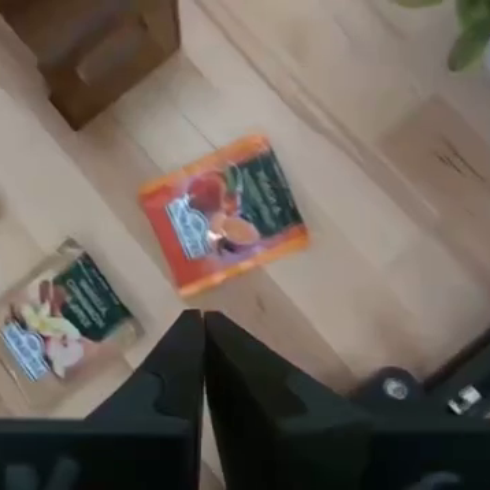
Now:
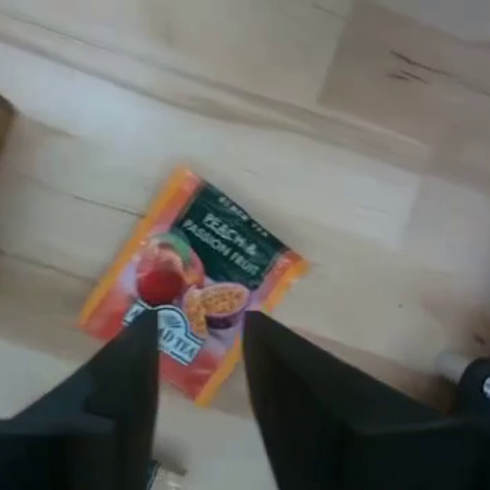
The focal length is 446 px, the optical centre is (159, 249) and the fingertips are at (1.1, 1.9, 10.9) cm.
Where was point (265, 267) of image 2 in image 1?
[279, 228]
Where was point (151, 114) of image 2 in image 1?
[260, 92]
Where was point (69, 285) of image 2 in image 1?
[146, 166]
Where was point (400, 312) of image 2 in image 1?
[356, 317]
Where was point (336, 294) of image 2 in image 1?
[317, 276]
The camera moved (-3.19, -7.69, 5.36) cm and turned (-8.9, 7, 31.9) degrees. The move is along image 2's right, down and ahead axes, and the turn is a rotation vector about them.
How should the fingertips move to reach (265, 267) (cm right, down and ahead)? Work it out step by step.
Same point in image 1: (279, 228)
Lens distortion: small
Corrected for the turn = (279, 228) rotated by (8.9, -7, -31.9) degrees = (179, 116)
Shift in y = 116 − 267 = -151 px
Pixels from centre = 116 − 249 = -133 px
Depth = (focal length × move down − pixels from centre × move ahead) / shift = (446 × (-7.69) − (-133) × 5.36) / (-151) = (-3429.74 − (-712.88)) / (-151) = -2716.86 / (-151) = 18.0 cm
Right of the camera = (x − centre x) × depth / focal length = (265 − 159) × 18.0 / 446 = 4.3 cm
Down from the camera = (y − centre y) × depth / focal length = (267 − 249) × 18.0 / 446 = 0.7 cm
Offset = (right, down, depth) − fingertips = (4.3, 0.7, 18.0) − (1.1, 1.9, 10.9) = (3.2, -1.2, 7.1) cm
Between the fingers? no
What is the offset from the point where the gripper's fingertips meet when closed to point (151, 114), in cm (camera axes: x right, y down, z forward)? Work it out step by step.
Same point in image 1: (260, 92)
Lens distortion: small
Corrected for the turn = (260, 92) rotated by (8.9, -7, -31.9) degrees = (88, -4)
Shift in y = -4 − 114 = -118 px
Pixels from centre = -4 − 249 = -253 px
Depth = (focal length × move down − pixels from centre × move ahead) / shift = (446 × (-7.69) − (-253) × 5.36) / (-118) = (-3429.74 − (-1356.08)) / (-118) = -2073.66 / (-118) = 17.6 cm
Right of the camera = (x − centre x) × depth / focal length = (151 − 159) × 17.6 / 446 = -0.3 cm
Down from the camera = (y − centre y) × depth / focal length = (114 − 249) × 17.6 / 446 = -5.3 cm
Offset = (right, down, depth) − fingertips = (-0.3, -5.3, 17.6) − (1.1, 1.9, 10.9) = (-1.4, -7.2, 6.7) cm
Between the fingers? no
